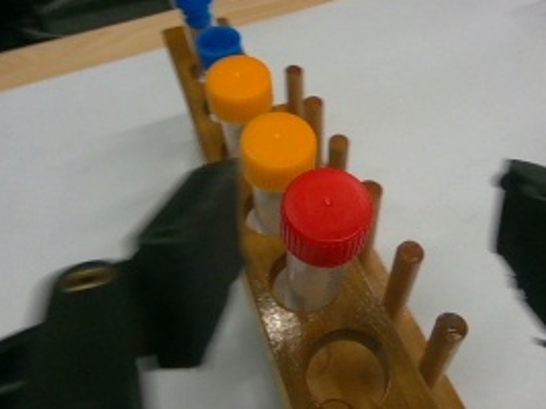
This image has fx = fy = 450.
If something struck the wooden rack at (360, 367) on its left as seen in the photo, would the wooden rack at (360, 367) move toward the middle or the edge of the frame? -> the edge
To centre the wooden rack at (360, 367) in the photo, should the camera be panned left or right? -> right
